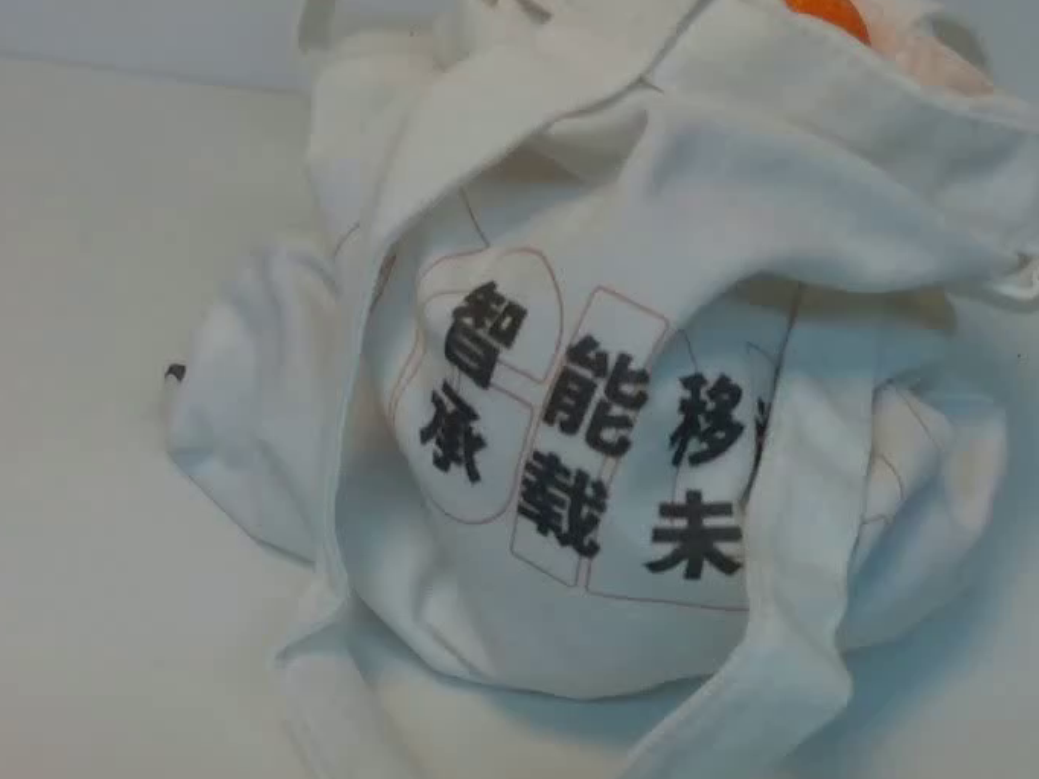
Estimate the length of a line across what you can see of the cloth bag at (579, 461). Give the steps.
True size ≈ 19.0 cm
Endpoints: (215, 310), (933, 608)
Size in pixels = √((933 − 215)² + (608 − 310)²) = 777 px
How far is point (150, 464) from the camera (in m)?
0.36
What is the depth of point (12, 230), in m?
0.44
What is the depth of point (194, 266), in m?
0.44
